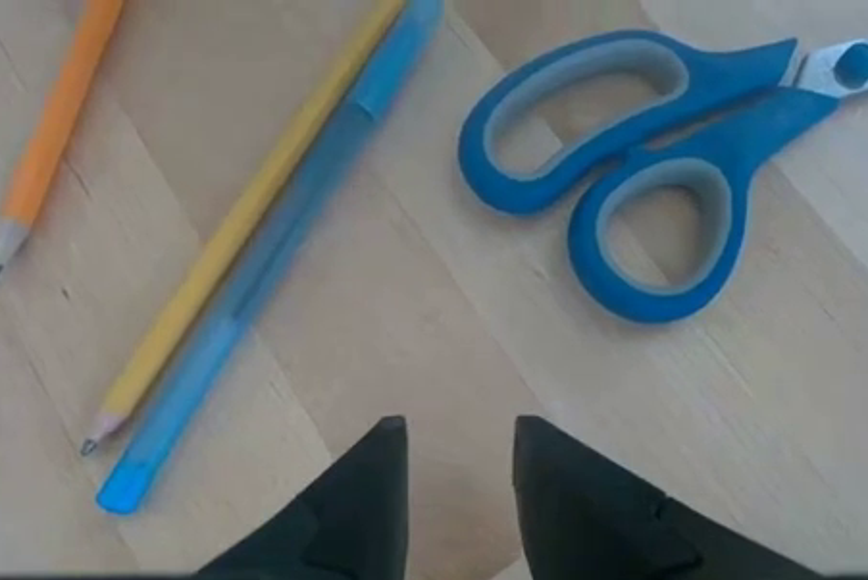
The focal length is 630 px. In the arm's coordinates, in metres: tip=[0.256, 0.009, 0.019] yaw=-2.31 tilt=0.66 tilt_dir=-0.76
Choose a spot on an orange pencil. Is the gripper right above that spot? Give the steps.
Orange pencil: at (58, 124)
Where the gripper would land: (460, 471)
Error right in the image: about -0.096 m
Error up in the image: about 0.080 m
Image right, in the arm's axes = (cos(yaw), sin(yaw)) = (cos(-2.31), sin(-2.31)) = (-0.674, -0.739)
Image up, in the arm's axes = (-sin(yaw), cos(yaw)) = (0.739, -0.674)
Move = error right * image right + error up * image up = -0.096 * (-0.674, -0.739) + 0.080 * (0.739, -0.674) = (0.124, 0.017) m
Goal = tip + move = (0.256, 0.009) + (0.124, 0.017) = (0.380, 0.026) m
Length of the move = sqrt(0.124^2 + 0.017^2) = 0.125 m
Lined up (within 0.02 m)? 0.125 >= 0.02, so no
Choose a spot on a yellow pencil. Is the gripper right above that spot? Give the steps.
Yellow pencil: at (239, 230)
Where the gripper would land: (460, 471)
Error right in the image: about -0.051 m
Error up in the image: about 0.054 m
Image right, in the arm's axes = (cos(yaw), sin(yaw)) = (cos(-2.31), sin(-2.31)) = (-0.674, -0.739)
Image up, in the arm's axes = (-sin(yaw), cos(yaw)) = (0.739, -0.674)
Move = error right * image right + error up * image up = -0.051 * (-0.674, -0.739) + 0.054 * (0.739, -0.674) = (0.074, 0.001) m
Goal = tip + move = (0.256, 0.009) + (0.074, 0.001) = (0.330, 0.010) m
Length of the move = sqrt(0.074^2 + 0.001^2) = 0.074 m
Lined up (within 0.02 m)? 0.074 >= 0.02, so no
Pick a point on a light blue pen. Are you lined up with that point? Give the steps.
Light blue pen: at (268, 261)
Where the gripper would land: (460, 471)
Error right in the image: about -0.043 m
Error up in the image: about 0.046 m
Image right, in the arm's axes = (cos(yaw), sin(yaw)) = (cos(-2.31), sin(-2.31)) = (-0.674, -0.739)
Image up, in the arm's axes = (-sin(yaw), cos(yaw)) = (0.739, -0.674)
Move = error right * image right + error up * image up = -0.043 * (-0.674, -0.739) + 0.046 * (0.739, -0.674) = (0.063, 0.001) m
Goal = tip + move = (0.256, 0.009) + (0.063, 0.001) = (0.319, 0.010) m
Length of the move = sqrt(0.063^2 + 0.001^2) = 0.063 m
Lined up (within 0.02 m)? 0.063 >= 0.02, so no
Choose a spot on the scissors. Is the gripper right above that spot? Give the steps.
Scissors: at (676, 145)
Where the gripper would land: (460, 471)
Error right in the image: about 0.052 m
Error up in the image: about 0.076 m
Image right, in the arm's axes = (cos(yaw), sin(yaw)) = (cos(-2.31), sin(-2.31)) = (-0.674, -0.739)
Image up, in the arm's axes = (-sin(yaw), cos(yaw)) = (0.739, -0.674)
Move = error right * image right + error up * image up = 0.052 * (-0.674, -0.739) + 0.076 * (0.739, -0.674) = (0.021, -0.090) m
Goal = tip + move = (0.256, 0.009) + (0.021, -0.090) = (0.277, -0.081) m
Length of the move = sqrt(0.021^2 + (-0.090)^2) = 0.092 m
Lined up (within 0.02 m)? 0.092 >= 0.02, so no
